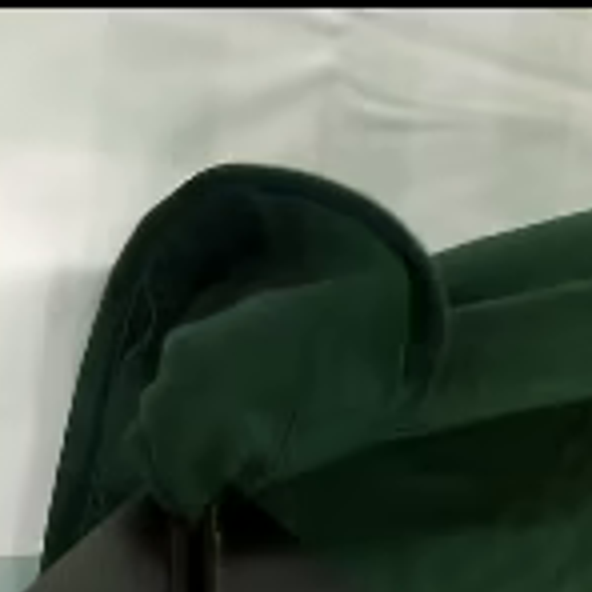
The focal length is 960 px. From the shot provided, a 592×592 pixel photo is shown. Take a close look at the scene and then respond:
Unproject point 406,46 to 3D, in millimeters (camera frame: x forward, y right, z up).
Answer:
(334, 37, 84)

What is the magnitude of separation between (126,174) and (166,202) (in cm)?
1.4

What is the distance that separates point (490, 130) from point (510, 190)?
0.024 meters

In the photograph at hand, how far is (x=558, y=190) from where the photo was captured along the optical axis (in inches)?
15.10

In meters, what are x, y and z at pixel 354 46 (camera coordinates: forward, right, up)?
(0.322, 0.019, 0.081)

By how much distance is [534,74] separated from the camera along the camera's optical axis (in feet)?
1.212

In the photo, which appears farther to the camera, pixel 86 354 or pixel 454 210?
pixel 454 210

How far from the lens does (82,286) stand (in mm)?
275

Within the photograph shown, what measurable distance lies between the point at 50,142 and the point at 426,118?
13.8 cm

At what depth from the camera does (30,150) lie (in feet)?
0.862

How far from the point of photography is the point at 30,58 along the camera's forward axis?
26.1 cm

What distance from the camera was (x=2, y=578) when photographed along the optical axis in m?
0.268

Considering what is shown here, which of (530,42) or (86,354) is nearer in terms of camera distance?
(86,354)

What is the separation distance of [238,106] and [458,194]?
0.315 feet

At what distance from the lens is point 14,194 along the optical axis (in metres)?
0.261

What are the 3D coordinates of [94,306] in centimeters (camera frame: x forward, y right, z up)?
(27.8, -5.9, -0.3)

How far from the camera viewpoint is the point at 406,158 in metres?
0.339

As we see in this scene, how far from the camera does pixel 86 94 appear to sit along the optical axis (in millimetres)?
271

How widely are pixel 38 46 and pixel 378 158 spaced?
12.2 cm

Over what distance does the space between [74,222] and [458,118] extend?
0.149 meters
